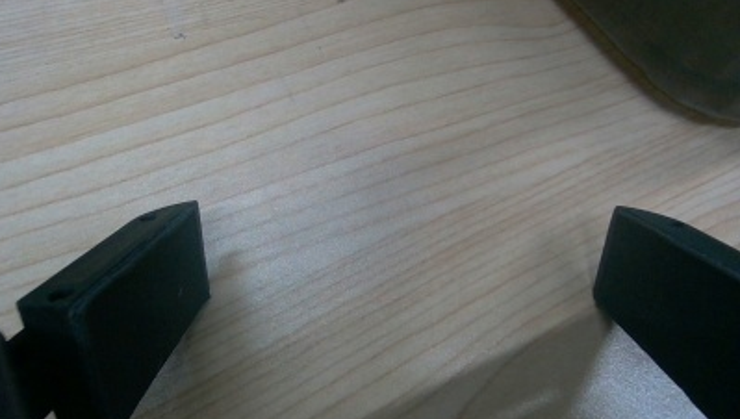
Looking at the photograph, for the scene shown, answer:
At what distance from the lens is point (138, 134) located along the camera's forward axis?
11.7cm

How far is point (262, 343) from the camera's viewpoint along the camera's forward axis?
0.10 metres

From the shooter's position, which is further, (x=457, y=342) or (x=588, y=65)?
(x=588, y=65)

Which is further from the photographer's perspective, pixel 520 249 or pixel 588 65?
pixel 588 65

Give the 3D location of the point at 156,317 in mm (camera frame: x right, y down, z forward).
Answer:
(-37, 19, 70)

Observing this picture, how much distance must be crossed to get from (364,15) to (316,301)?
97 mm

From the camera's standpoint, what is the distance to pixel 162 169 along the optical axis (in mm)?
113

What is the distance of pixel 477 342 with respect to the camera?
9.6cm

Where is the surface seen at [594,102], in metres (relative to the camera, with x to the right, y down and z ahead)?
(0.068, -0.033, 0.123)

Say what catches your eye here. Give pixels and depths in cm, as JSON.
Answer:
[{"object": "container", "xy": [676, 39], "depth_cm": 12.9}]

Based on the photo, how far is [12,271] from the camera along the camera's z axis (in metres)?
0.10

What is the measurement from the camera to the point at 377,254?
0.10 meters

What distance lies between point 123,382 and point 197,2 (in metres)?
0.13

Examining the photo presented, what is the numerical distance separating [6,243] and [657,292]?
0.15m

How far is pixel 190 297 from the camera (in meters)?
0.08

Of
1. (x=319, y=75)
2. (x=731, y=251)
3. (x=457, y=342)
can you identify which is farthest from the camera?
(x=319, y=75)

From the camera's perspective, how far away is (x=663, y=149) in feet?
0.38

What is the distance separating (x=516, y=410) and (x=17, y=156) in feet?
0.49
